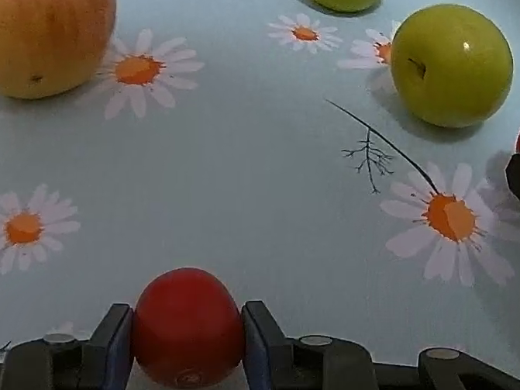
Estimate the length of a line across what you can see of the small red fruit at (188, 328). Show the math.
Actual span ≈ 3.2 cm
Edges: (188, 268), (188, 389)
Span in pixels = 389 − 268 = 121 px
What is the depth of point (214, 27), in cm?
29.9
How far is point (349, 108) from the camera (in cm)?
25.5
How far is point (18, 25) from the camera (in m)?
0.218
